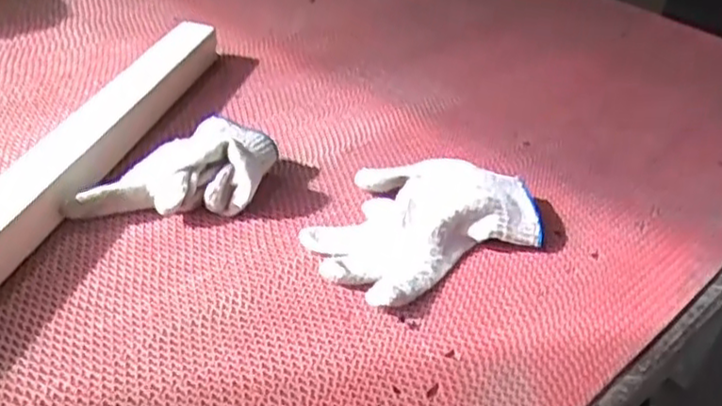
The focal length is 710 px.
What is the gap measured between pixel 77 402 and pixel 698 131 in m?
0.576

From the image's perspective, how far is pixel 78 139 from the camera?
1.808 feet

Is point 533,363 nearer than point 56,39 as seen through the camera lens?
Yes

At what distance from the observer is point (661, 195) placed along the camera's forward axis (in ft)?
1.926

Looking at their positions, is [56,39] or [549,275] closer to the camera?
[549,275]

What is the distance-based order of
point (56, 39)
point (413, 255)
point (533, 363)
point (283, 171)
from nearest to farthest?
point (533, 363), point (413, 255), point (283, 171), point (56, 39)

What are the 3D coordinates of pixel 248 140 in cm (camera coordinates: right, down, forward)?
(-8.5, -4.7, 53.4)

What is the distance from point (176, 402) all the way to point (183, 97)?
356 millimetres

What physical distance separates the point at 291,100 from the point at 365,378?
322 mm

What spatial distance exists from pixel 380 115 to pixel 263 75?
127 mm

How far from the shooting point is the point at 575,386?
42.0 centimetres

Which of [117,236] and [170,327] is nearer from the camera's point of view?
[170,327]

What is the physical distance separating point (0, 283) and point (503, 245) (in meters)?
0.333

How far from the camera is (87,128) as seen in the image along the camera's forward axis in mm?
568

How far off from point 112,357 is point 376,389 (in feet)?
0.501

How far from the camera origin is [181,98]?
66.6 centimetres

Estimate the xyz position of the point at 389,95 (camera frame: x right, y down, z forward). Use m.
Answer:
(0.027, -0.102, 0.678)

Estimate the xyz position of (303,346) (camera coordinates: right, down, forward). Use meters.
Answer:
(-0.035, 0.087, 0.427)

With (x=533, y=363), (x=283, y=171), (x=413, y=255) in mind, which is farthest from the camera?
(x=283, y=171)

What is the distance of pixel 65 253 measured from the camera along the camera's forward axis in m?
0.470

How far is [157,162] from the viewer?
1.652ft

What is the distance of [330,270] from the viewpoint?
469mm

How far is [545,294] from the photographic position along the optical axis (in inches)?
18.99
